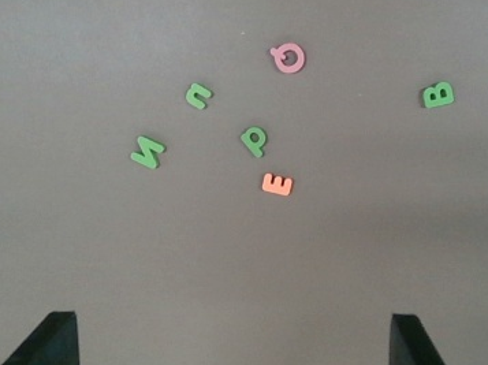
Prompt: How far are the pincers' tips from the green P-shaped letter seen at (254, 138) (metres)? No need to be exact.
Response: 0.45

